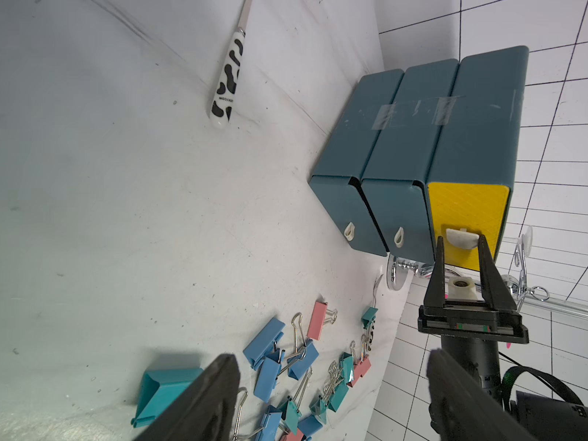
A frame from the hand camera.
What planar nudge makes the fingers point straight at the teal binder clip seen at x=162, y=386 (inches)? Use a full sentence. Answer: The offset is 4.8 inches to the left and 3.9 inches down.
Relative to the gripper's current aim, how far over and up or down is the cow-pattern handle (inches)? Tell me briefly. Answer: Just 3.3 inches to the left and 3.2 inches up.
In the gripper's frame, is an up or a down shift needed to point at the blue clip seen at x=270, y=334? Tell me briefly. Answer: It's down.
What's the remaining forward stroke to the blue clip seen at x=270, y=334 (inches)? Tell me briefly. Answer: About 5.7 inches, forward only.
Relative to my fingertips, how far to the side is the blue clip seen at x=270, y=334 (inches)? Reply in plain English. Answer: Roughly 2.6 inches to the left for the blue clip seen at x=270, y=334.
